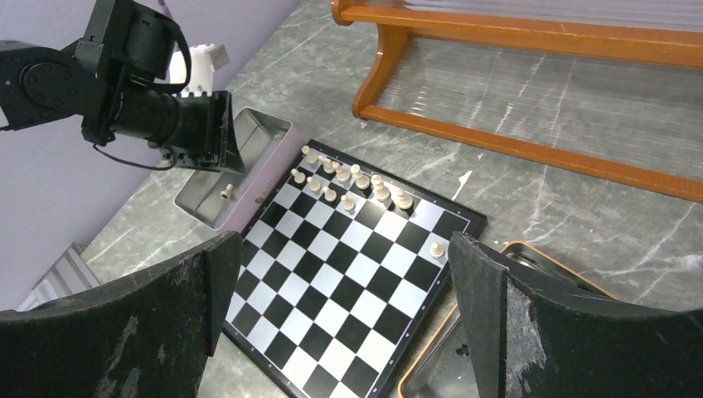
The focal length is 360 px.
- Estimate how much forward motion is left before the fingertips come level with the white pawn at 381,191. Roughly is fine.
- 8 in in the pointing direction.
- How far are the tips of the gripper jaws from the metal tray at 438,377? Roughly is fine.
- It measures 11 in.
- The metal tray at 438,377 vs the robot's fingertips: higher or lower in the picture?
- The metal tray at 438,377 is lower in the picture.
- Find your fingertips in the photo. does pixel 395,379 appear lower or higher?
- In the photo, pixel 395,379 appears lower than the fingertips.
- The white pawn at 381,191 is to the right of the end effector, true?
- Yes.
